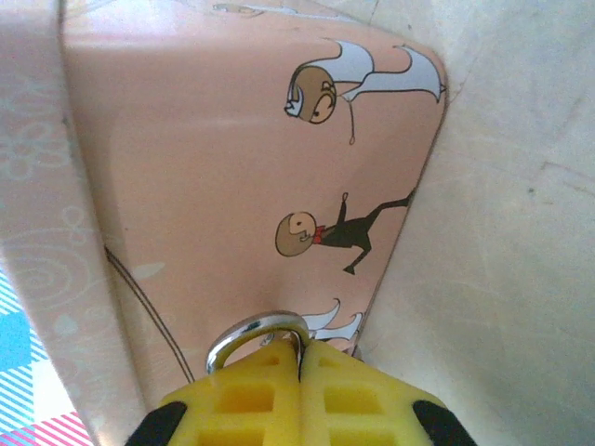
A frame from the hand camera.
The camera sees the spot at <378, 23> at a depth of four inches.
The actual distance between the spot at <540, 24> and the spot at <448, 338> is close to three inches.
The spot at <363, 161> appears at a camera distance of three inches.
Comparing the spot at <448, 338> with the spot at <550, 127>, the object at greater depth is the spot at <448, 338>.
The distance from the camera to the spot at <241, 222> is three inches.
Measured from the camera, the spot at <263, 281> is three inches away.
